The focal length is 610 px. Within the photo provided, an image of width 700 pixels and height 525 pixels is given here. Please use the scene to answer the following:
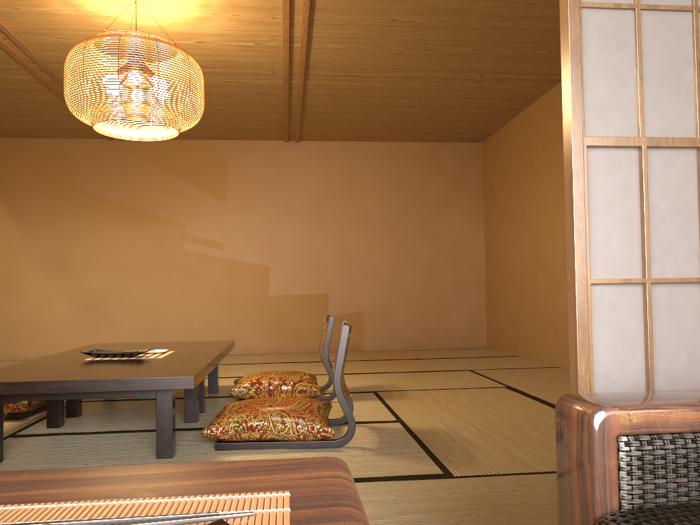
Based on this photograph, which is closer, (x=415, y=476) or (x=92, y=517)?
(x=92, y=517)

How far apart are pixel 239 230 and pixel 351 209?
1.33m

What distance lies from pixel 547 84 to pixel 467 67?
2.96ft

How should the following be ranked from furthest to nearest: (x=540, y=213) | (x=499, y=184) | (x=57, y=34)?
(x=499, y=184) → (x=540, y=213) → (x=57, y=34)

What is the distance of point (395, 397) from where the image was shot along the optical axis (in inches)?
156

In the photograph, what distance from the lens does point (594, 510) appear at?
82 centimetres

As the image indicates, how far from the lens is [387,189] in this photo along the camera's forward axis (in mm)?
7259

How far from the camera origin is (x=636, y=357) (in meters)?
2.30

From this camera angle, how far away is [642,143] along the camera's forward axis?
1.28m

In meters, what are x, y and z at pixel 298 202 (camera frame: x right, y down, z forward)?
(-0.61, -0.85, 7.14)

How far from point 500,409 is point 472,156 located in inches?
177

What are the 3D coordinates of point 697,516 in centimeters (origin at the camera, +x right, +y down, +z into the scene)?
(43, 30, 74)

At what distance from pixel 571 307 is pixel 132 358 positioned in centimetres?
258

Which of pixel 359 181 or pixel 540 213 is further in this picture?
pixel 359 181

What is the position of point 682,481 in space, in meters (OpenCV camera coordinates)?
(0.45, 0.28, 0.83)

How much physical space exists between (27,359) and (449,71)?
5437mm

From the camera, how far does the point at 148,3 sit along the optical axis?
3746mm

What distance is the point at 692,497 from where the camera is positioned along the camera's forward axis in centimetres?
83

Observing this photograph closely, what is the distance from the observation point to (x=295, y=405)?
2.89 m

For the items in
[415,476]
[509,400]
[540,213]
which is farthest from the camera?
[540,213]

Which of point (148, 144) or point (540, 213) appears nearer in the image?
point (540, 213)

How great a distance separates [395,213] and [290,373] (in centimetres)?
364

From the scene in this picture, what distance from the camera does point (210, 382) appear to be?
4265 millimetres
